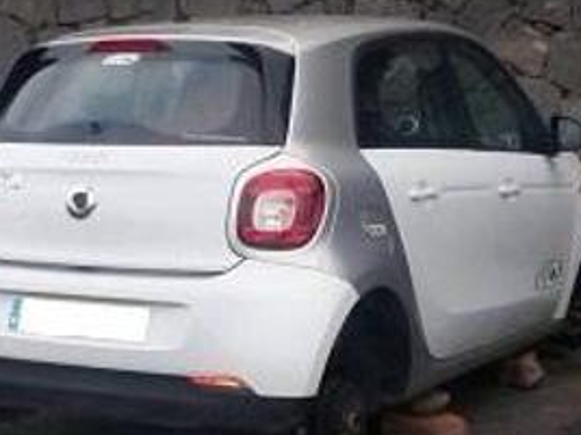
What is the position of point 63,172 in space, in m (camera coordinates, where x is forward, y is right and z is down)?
(5.57, -0.73, -0.15)

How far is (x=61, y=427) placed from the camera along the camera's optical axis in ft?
21.4

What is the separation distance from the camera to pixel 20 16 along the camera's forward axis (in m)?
12.4

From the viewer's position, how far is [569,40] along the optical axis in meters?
10.6

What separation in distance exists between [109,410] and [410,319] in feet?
3.72

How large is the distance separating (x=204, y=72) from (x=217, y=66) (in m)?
0.05

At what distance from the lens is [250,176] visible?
5.38 m

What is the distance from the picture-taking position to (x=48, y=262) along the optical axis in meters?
5.55

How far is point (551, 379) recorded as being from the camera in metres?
7.45

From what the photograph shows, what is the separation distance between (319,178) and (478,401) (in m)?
1.91

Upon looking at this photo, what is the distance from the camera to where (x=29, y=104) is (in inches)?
233

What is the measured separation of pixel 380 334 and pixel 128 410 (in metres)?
0.99

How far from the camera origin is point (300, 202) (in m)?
5.38

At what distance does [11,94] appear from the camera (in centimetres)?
602

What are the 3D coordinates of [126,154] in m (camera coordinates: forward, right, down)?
(5.52, -0.52, -0.20)

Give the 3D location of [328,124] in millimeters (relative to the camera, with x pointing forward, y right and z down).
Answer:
(5640, 118, -298)
